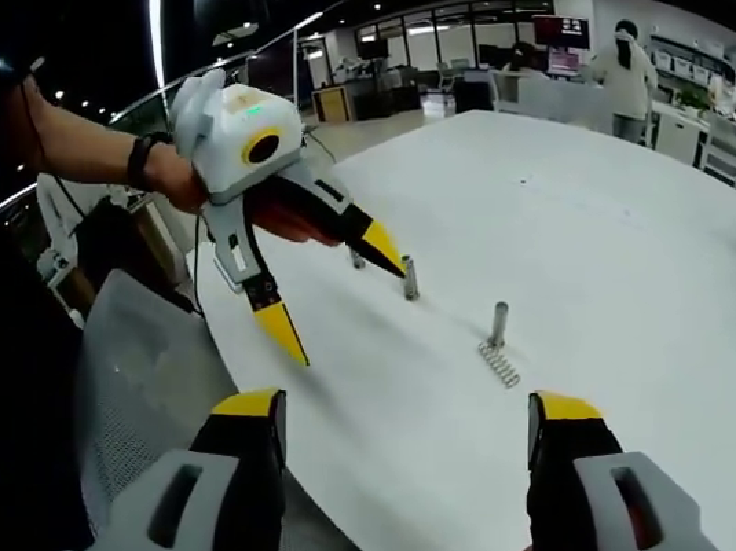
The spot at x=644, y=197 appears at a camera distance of 14.8 in.
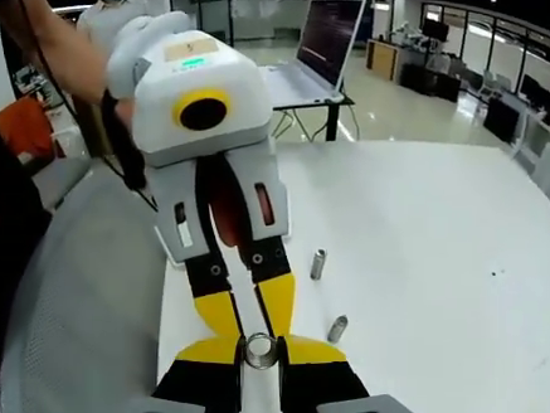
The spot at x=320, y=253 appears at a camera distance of 13.8 in.
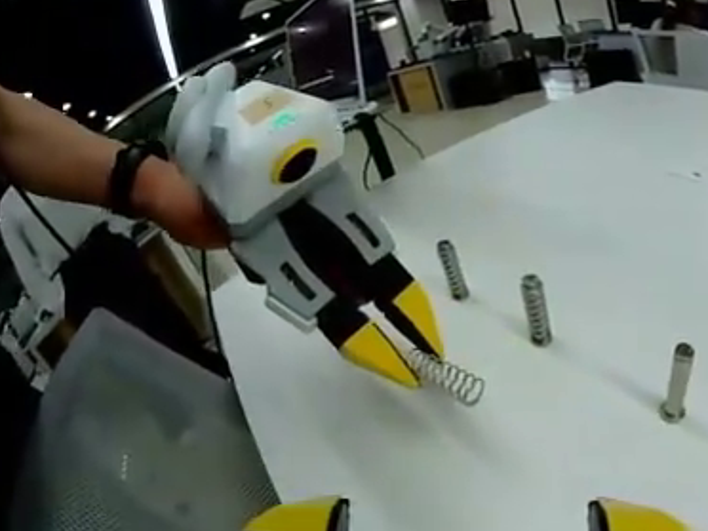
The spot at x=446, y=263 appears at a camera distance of 13.3 in.
